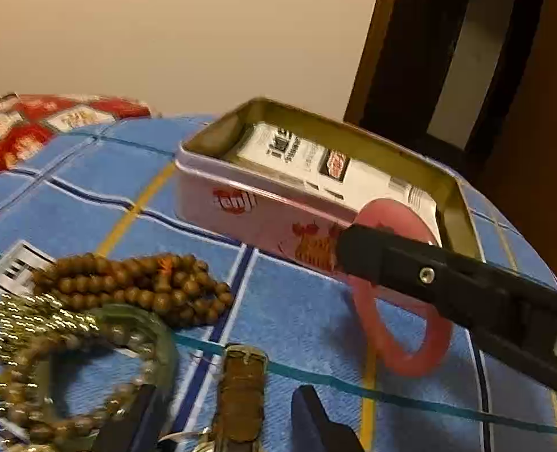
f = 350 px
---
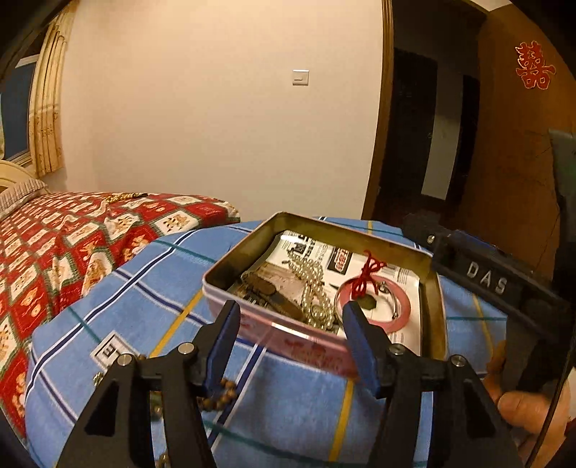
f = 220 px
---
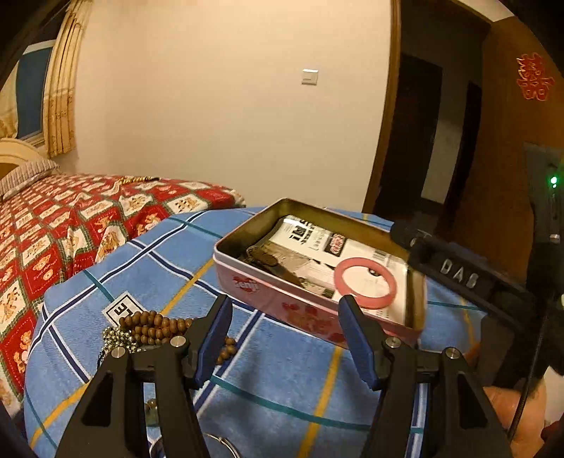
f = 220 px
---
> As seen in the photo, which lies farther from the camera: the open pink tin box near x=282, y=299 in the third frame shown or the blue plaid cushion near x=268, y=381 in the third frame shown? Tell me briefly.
The open pink tin box is the more distant one.
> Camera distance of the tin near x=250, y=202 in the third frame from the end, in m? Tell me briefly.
It's about 0.196 m away.
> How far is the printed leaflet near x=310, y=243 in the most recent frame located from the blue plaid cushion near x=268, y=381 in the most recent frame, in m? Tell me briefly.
Best guess: 0.186 m.
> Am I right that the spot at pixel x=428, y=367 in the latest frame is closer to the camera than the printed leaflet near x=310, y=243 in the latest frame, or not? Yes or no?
Yes
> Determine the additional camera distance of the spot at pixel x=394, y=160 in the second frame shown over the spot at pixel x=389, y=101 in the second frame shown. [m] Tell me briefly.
The spot at pixel x=394, y=160 in the second frame shown sits 1.460 m further back.
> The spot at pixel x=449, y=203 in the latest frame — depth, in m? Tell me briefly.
I'd say 2.363 m.
